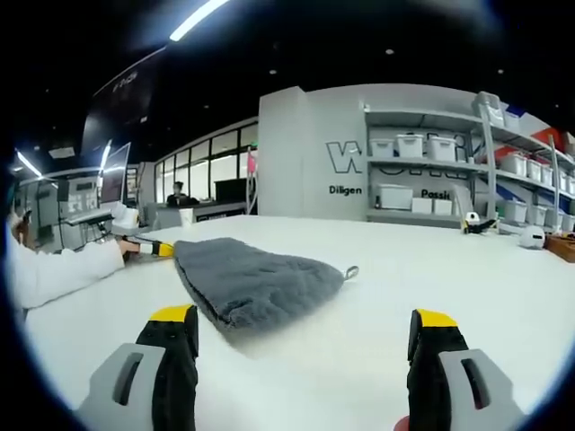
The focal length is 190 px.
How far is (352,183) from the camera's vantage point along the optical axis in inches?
98.34

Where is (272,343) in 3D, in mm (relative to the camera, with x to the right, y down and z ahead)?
(-26, 121, 165)

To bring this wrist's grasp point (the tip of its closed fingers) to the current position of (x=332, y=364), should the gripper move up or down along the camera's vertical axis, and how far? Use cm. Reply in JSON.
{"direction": "down", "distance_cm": 7.0}

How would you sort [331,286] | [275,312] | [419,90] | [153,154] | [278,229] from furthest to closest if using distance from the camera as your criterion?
1. [153,154]
2. [419,90]
3. [278,229]
4. [331,286]
5. [275,312]

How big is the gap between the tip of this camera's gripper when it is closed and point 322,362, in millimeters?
71

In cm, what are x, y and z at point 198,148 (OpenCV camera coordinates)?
(-272.2, -207.0, 435.4)

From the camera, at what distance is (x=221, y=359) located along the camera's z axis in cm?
13.4

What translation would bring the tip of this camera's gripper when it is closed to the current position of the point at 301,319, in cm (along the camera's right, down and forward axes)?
(-0.8, 5.8, 8.0)

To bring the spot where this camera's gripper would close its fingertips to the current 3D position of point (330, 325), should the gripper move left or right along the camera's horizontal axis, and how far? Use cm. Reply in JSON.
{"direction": "right", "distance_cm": 2.5}

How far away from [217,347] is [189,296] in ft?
0.407

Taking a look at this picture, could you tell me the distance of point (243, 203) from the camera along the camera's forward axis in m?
3.011

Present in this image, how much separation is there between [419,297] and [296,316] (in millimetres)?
181

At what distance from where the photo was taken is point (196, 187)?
4.570m

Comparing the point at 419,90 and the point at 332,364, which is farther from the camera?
the point at 419,90

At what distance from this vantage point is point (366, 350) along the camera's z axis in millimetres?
146

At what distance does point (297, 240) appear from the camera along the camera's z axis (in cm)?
58.0

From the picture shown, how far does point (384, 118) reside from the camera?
72.28 inches

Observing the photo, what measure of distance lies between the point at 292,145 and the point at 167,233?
93.74 inches

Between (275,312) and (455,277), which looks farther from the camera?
(455,277)

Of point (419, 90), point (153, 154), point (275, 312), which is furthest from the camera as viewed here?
point (153, 154)

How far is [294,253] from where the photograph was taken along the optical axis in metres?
0.451

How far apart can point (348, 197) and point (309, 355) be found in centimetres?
255.7

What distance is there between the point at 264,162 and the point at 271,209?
77.4 centimetres

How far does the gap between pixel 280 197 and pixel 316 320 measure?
2.746 m

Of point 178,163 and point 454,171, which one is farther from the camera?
point 178,163

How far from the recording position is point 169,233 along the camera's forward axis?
676 millimetres

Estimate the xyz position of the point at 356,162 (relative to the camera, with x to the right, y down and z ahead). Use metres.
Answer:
(0.794, -0.847, 2.430)
